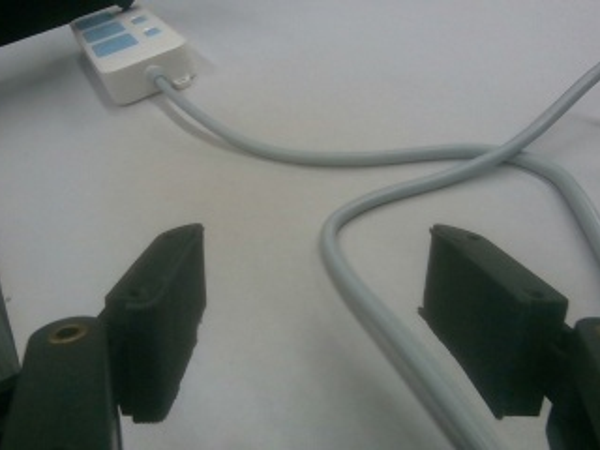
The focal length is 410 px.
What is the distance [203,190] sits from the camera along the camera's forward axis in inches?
9.14

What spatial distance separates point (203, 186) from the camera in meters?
0.235

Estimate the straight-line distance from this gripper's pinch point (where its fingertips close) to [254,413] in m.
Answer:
0.076

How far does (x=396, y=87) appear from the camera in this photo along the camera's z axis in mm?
277

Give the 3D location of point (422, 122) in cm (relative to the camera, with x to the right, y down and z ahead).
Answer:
(7.3, -6.1, 24.8)

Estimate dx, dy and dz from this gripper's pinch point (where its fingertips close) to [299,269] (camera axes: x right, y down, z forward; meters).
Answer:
(-0.004, 0.014, 0.076)

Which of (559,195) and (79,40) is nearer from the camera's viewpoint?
(559,195)

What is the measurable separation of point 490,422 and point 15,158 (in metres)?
0.325

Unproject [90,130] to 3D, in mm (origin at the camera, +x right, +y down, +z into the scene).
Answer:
(-155, -70, 293)

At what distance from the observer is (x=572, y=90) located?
0.217 meters

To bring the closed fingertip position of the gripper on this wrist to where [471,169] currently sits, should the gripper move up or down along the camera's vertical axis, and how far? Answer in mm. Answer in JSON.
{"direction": "up", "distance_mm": 35}

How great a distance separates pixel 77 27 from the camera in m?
0.360

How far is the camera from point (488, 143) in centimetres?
23.0

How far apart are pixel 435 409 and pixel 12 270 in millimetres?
216

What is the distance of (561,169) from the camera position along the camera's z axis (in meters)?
0.204

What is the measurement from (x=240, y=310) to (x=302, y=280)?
0.031 meters

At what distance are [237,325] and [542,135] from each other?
0.634 feet

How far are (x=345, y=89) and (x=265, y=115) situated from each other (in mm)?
59

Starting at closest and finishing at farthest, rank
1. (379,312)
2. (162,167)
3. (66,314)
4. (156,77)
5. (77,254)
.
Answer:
(379,312) → (66,314) → (77,254) → (162,167) → (156,77)

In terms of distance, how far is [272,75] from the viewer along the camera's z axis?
1.013 feet

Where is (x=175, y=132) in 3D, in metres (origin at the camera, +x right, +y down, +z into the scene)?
(-0.086, -0.064, 0.275)

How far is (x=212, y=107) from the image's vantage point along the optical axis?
0.290 m

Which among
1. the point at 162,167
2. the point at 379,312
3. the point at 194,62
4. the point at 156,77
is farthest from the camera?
the point at 194,62

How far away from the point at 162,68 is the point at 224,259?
184 millimetres

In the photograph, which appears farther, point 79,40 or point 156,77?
point 79,40

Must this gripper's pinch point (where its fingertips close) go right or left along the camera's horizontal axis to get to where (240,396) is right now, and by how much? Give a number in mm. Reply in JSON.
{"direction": "left", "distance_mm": 26}

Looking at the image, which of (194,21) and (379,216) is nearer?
(379,216)
